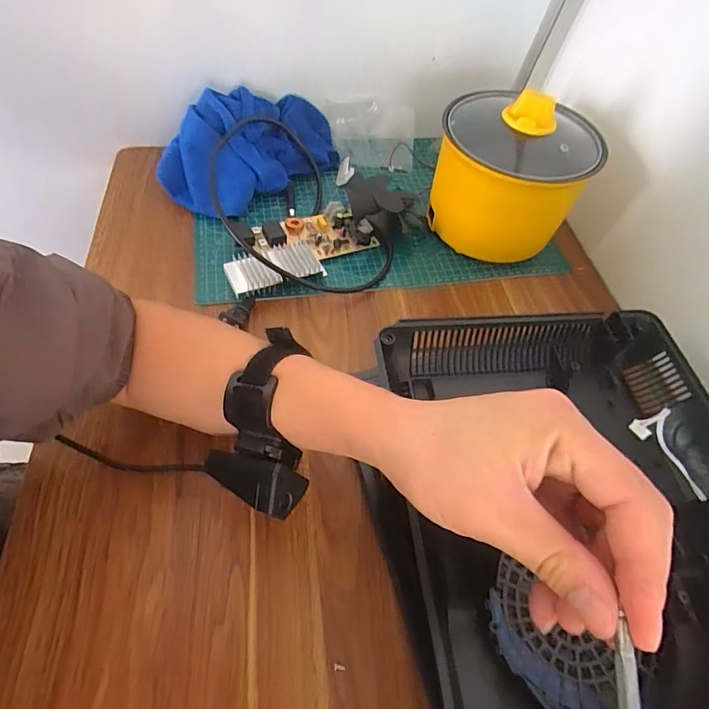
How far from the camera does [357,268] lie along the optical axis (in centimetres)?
50.4

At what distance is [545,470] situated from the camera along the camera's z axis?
0.595 feet

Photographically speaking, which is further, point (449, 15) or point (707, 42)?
point (707, 42)

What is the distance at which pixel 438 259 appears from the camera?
0.525 meters

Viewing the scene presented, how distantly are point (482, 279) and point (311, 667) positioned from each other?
41.8cm

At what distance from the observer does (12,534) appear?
1.034 ft

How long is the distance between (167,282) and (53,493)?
230 millimetres

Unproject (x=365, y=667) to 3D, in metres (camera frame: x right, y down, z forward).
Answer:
(0.007, 0.209, 0.290)

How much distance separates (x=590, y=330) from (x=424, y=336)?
162 mm

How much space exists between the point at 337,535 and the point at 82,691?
7.29 inches

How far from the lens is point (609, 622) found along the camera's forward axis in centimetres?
15.5

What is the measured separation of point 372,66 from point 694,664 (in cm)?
69.7

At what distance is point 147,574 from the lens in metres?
0.311

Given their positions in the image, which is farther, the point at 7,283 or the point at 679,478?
the point at 679,478

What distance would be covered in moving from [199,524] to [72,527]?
0.305 feet

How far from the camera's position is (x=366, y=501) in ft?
1.150

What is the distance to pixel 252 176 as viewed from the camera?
53.1 centimetres

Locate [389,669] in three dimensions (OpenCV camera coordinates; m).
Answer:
(0.024, 0.211, 0.291)

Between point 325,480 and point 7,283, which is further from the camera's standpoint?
point 325,480

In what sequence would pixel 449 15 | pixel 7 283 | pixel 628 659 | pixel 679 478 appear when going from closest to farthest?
pixel 628 659, pixel 7 283, pixel 679 478, pixel 449 15

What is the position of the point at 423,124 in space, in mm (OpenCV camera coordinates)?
(110, -369, 688)

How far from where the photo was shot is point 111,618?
11.60 inches

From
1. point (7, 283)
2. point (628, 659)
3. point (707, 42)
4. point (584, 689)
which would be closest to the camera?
point (628, 659)
